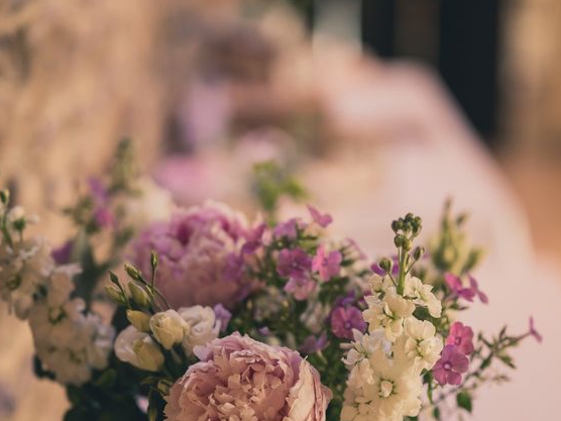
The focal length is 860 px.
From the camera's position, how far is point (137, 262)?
0.88 metres

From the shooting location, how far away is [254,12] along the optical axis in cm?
385

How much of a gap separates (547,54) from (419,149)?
422cm

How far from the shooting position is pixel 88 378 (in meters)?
0.82

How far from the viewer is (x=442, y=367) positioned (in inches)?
26.3

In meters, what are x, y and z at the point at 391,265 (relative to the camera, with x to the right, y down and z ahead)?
(0.09, 0.04, 0.69)

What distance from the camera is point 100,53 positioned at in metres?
1.88

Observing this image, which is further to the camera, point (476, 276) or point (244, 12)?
point (244, 12)

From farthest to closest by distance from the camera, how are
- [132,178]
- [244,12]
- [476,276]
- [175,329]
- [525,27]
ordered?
[525,27] > [244,12] > [476,276] > [132,178] > [175,329]

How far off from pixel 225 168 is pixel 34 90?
3.74ft

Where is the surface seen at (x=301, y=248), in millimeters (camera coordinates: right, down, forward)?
(18, 34, 764)

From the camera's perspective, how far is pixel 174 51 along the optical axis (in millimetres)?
3024

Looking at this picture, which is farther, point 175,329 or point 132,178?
point 132,178

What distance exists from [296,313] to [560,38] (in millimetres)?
6351

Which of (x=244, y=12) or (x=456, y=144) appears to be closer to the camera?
(x=456, y=144)

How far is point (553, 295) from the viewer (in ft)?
5.61

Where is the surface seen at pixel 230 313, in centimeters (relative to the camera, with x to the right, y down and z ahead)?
(-5, 9, 77)

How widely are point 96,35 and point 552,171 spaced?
5.16m

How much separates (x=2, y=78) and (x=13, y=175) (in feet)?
0.44

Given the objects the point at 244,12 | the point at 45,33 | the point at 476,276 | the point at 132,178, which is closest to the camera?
the point at 132,178

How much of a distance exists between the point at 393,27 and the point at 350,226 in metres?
5.00

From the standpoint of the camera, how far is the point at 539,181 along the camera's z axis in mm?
6167

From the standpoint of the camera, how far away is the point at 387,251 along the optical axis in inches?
73.9
